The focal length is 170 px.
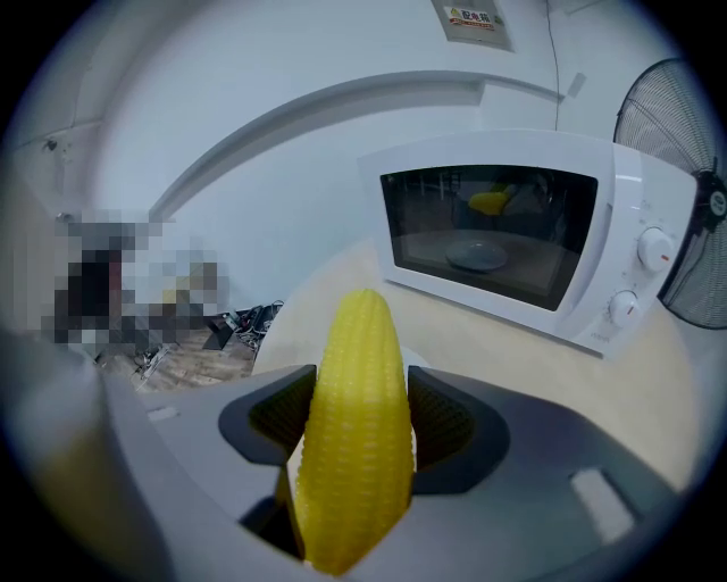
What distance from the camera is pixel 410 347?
0.809 feet

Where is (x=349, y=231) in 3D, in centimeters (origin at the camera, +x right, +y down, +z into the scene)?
(-10.4, -37.9, 117.3)

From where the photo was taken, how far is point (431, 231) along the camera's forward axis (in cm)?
24.0

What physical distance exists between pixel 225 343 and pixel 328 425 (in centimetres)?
200.3

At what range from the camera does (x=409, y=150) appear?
18.1 centimetres

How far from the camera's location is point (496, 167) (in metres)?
0.130

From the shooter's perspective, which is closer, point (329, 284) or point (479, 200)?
point (479, 200)

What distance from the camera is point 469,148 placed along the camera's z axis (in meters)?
0.135

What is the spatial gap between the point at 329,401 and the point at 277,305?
1.675 m

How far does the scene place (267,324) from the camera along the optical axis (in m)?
1.373

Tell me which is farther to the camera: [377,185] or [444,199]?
[377,185]

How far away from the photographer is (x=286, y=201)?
3.455 ft

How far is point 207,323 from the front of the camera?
57.13 inches

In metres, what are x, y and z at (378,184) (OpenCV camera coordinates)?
(0.023, -0.159, 0.248)

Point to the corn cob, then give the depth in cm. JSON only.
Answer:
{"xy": [357, 421], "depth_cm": 6.2}

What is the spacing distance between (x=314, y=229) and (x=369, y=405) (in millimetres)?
1244

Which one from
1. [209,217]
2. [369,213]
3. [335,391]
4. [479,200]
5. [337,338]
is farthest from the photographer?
[209,217]

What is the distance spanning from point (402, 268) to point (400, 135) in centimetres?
97.1

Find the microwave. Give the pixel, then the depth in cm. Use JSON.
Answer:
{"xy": [512, 226], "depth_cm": 15.5}
